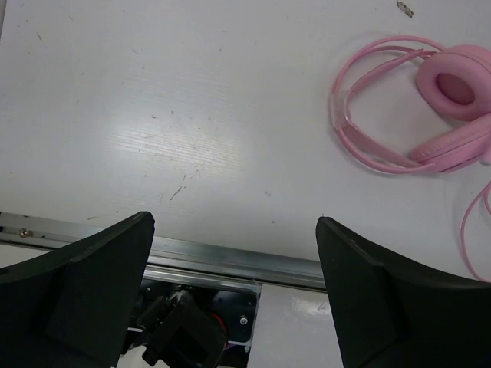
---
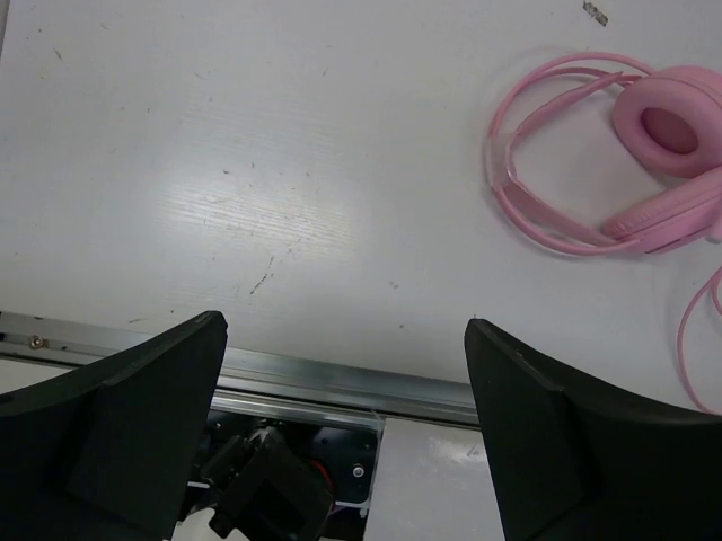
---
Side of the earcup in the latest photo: right.
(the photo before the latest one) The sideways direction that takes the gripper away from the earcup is left.
